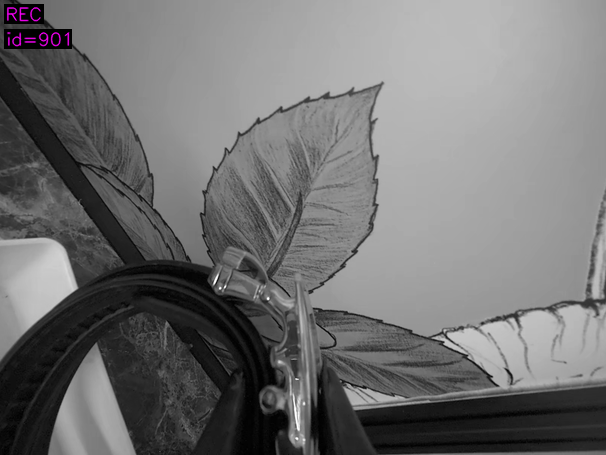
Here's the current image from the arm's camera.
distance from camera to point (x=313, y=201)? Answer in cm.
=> about 22.6 centimetres
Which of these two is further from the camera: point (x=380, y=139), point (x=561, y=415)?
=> point (x=561, y=415)
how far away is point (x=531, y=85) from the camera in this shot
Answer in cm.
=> about 17.8 centimetres
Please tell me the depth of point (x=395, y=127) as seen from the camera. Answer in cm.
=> about 19.7 centimetres
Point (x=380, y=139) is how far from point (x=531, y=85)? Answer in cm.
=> about 9.2 centimetres
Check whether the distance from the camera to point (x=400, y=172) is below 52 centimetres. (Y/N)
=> Y
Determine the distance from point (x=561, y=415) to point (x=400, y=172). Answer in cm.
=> about 23.7 centimetres
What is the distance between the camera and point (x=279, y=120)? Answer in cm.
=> about 20.7 centimetres
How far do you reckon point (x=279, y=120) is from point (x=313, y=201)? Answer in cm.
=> about 6.9 centimetres
